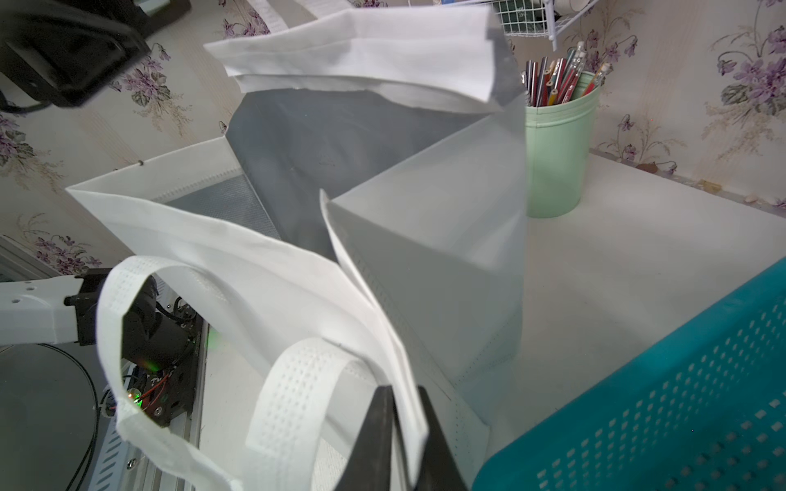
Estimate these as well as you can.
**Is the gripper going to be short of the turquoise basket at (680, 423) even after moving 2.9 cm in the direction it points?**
Yes.

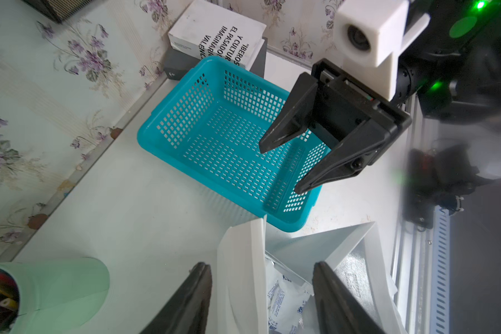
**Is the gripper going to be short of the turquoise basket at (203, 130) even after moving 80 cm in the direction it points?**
No.

